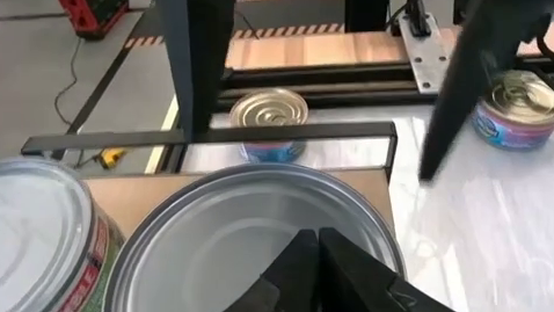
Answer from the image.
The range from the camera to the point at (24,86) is 2266 millimetres.
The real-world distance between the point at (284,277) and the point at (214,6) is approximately 106 millimetres.
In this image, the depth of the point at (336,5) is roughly 2505 millimetres.
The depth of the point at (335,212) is 112 millimetres.
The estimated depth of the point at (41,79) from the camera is 2295 millimetres.
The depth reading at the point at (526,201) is 344 millimetres.
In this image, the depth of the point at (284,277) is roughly 72 millimetres.
